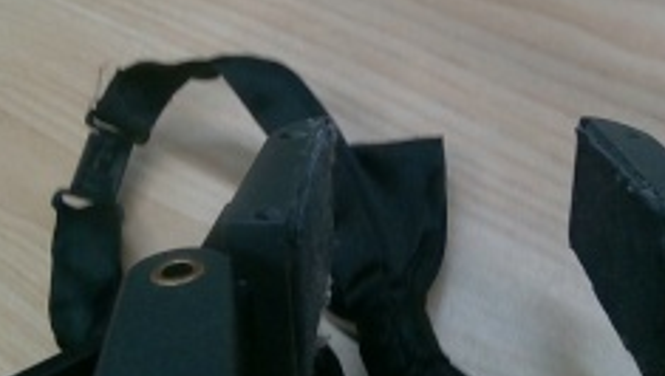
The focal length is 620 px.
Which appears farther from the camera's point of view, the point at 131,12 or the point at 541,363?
the point at 131,12

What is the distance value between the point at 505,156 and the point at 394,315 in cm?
5.7

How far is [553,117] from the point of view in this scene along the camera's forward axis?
15.3 centimetres

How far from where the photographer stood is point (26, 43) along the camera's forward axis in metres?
0.21

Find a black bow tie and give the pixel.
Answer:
[397,207]

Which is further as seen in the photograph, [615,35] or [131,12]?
[131,12]

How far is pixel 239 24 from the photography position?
7.74 inches

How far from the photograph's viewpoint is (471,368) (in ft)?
0.41

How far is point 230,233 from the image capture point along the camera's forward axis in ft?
0.24

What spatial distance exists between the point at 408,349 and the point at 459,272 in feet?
0.11

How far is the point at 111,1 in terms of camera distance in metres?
0.22

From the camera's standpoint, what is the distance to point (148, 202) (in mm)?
169

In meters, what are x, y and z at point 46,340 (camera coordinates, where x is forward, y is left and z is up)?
(0.152, 0.064, -0.034)

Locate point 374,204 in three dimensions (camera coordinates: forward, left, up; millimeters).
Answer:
(130, -9, -3)

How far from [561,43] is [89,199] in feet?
0.43

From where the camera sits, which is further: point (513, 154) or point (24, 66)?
point (24, 66)

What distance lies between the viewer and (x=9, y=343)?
0.16m

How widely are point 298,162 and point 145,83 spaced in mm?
94
